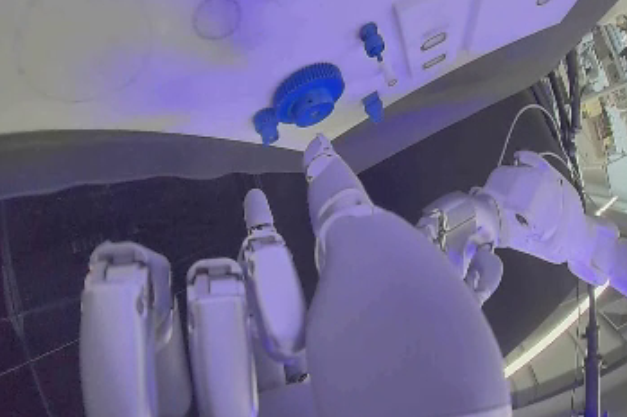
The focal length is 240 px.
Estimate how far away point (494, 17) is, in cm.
14.6
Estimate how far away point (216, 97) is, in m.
0.147
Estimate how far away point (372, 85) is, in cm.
23.3
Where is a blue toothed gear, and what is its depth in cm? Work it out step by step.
Position in the image: (311, 92)
Endpoints: (275, 113), (342, 79)
Span in pixels = sqrt((342 - 275)^2 + (113 - 79)^2) = 75 px
Physical span: about 5.7 cm
Distance from the camera = focal length * physical span / span in pixels = 240 * 5.7 / 75 = 18.2 cm
